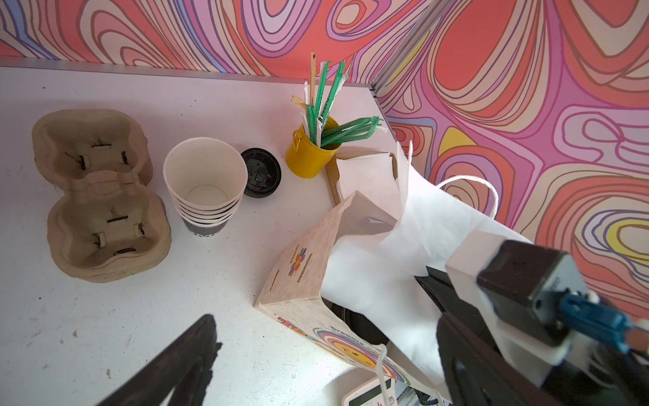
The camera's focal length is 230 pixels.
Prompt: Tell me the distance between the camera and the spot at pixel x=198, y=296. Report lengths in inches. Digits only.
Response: 14.4

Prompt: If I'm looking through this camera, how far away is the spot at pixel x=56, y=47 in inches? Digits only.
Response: 15.6

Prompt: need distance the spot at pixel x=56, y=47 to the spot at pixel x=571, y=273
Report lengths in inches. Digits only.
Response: 28.1

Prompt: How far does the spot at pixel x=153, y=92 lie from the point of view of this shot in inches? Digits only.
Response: 17.9

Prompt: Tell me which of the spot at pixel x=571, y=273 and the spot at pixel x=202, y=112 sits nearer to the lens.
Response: spot at pixel x=571, y=273

